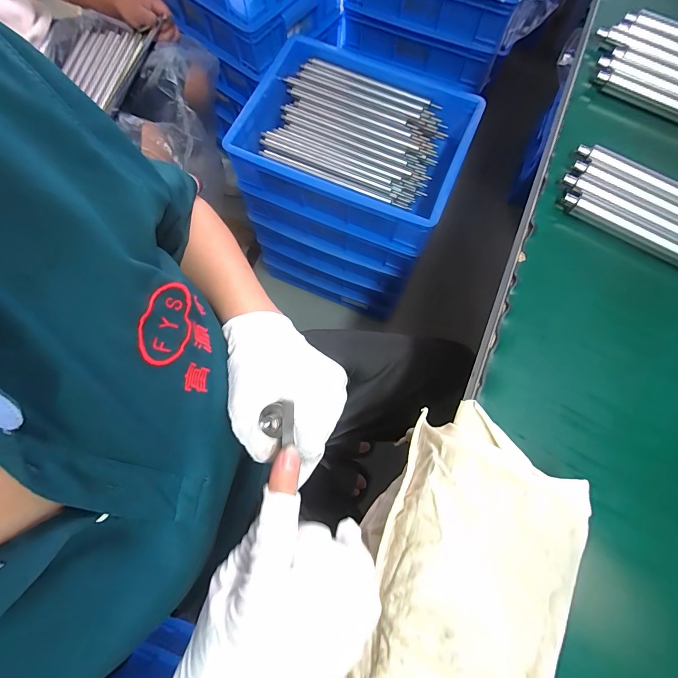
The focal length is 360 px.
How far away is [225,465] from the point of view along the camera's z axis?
236mm

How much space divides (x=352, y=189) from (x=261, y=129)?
221mm

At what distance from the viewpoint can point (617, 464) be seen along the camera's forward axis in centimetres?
28.3

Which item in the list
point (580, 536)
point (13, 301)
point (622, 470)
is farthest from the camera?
point (622, 470)

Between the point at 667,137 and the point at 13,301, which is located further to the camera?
the point at 667,137

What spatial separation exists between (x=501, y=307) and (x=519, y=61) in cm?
144.9

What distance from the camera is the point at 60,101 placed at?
0.549 feet

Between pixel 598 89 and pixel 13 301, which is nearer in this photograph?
pixel 13 301

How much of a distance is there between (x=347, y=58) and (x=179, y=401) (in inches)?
30.05

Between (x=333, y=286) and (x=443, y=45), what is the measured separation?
0.63 metres

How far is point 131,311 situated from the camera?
0.19 m

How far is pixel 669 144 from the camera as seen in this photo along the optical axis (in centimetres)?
39.5

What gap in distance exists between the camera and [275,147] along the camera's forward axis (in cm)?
65.7

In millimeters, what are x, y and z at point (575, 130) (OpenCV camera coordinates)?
(278, -245, 425)

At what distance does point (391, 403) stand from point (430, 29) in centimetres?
89.4

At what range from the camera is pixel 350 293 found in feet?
3.22

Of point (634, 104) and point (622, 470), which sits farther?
point (634, 104)

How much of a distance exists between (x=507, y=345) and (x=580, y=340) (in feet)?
0.24

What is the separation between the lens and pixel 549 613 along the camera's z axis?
247 millimetres

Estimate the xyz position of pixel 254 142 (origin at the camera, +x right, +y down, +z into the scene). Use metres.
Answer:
(-0.157, -0.363, 0.668)

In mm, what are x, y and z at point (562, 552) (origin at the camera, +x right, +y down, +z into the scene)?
(156, 149, 252)

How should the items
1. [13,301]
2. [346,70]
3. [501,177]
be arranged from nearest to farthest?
[13,301], [346,70], [501,177]

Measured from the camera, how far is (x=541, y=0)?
1034 millimetres
